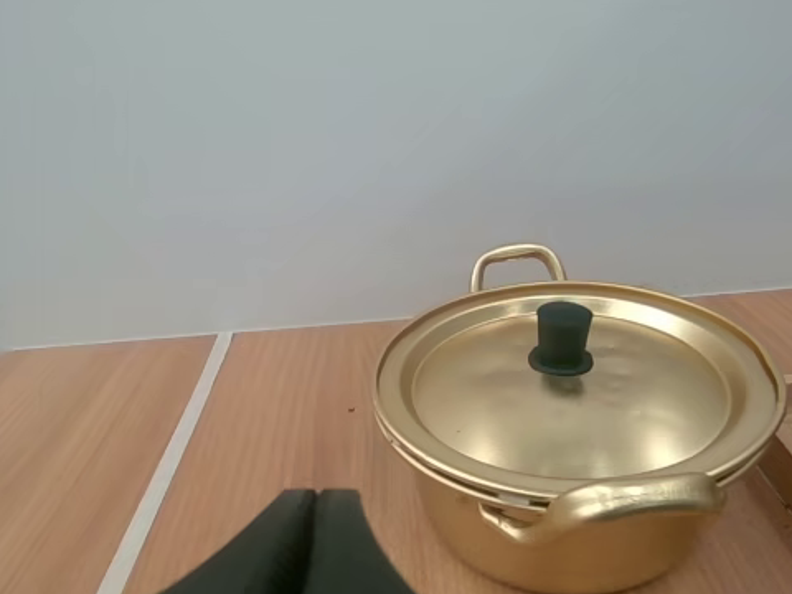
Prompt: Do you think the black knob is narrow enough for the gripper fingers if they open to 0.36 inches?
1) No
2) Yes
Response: 1)

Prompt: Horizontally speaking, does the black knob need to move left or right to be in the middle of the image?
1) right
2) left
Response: 2)

